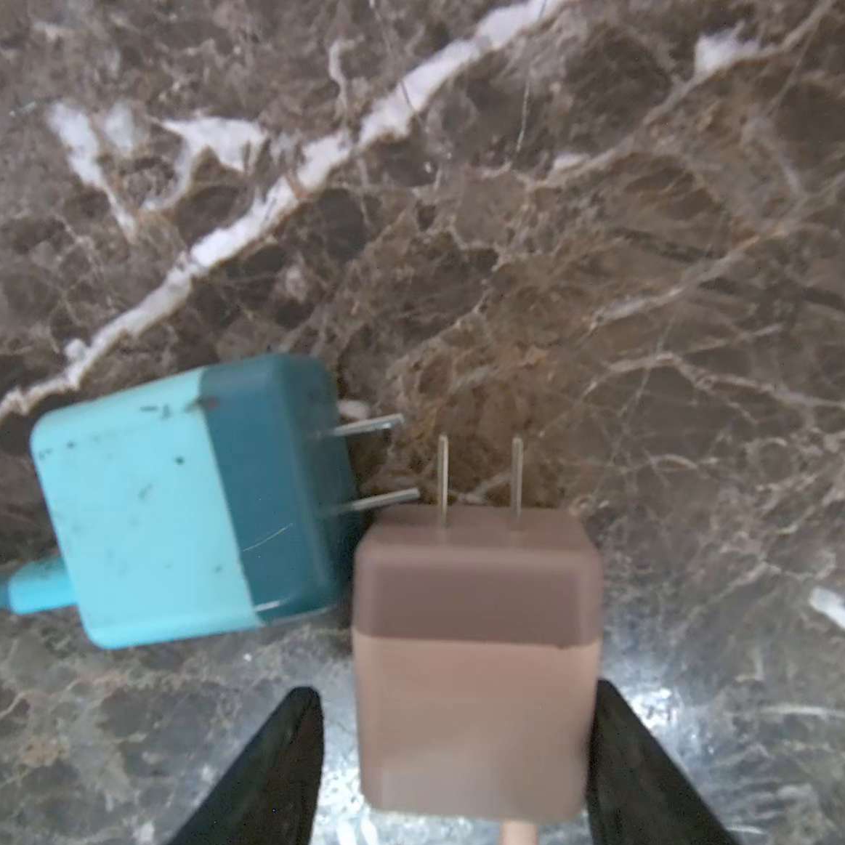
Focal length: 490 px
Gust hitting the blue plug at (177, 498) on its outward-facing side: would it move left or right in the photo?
right
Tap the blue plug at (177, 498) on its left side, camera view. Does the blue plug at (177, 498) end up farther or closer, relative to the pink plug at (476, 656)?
closer
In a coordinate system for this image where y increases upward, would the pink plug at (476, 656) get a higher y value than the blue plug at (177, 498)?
no
